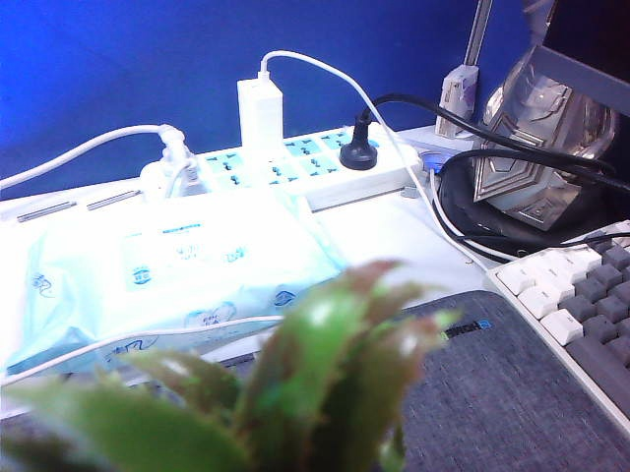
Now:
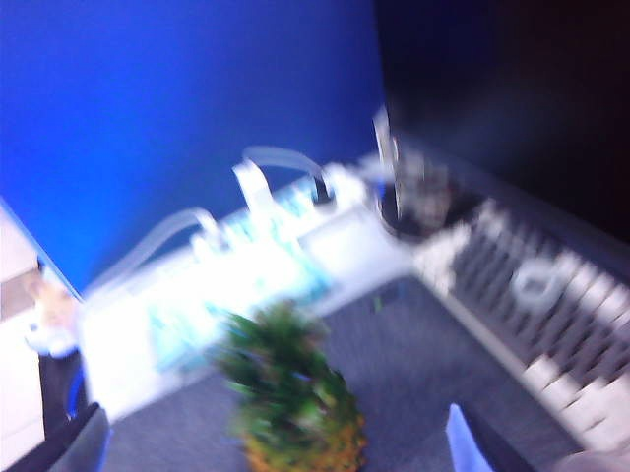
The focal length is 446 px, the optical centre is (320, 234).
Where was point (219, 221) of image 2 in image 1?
[194, 154]
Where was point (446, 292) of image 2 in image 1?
[564, 341]
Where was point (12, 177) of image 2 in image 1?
out of view
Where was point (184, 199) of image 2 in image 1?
[145, 98]
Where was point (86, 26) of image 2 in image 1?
out of view
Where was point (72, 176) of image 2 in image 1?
out of view
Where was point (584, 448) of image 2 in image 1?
out of view
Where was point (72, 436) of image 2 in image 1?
on the gripper
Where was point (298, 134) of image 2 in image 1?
[340, 53]
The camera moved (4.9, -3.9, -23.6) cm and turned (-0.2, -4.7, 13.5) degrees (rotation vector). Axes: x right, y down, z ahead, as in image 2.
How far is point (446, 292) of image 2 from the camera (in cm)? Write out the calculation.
Match in image 1: (564, 341)
Lens distortion: small
With the camera's turn undone = (564, 341) rotated by (0.2, 4.7, -13.5) degrees = (633, 278)
Disparity in x = 633 - 446 = 187 px
Pixels from centre = 633 - 320 = 313 px
Depth = (focal length · move right - pixels from centre · move ahead) / disparity = (446 · 4.9 - 313 · (-23.6)) / 187 = (2185.4 - (-7386.8)) / 187 = 9572.2 / 187 = 51.2 cm
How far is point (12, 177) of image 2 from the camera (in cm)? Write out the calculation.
Match in image 1: out of view, so can't triangulate
Estimated depth ≈ 55.3 cm
